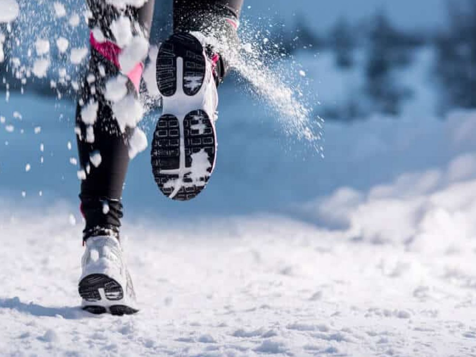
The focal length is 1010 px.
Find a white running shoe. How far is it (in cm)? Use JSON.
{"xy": [184, 118], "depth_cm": 148.5}
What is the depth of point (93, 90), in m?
1.606
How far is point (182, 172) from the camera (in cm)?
148.2
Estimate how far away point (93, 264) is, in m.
1.593
